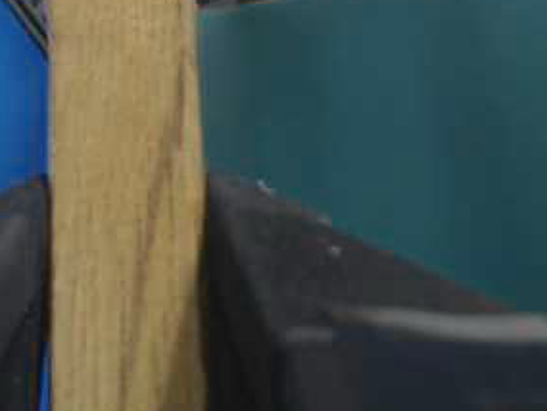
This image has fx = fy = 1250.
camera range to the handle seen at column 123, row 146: 0.135 m
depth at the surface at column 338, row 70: 0.673 m
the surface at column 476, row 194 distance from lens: 0.558 m
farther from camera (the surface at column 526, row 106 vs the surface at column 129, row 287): The surface at column 526, row 106
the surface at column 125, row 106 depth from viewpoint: 0.136 m
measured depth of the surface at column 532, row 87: 0.582 m
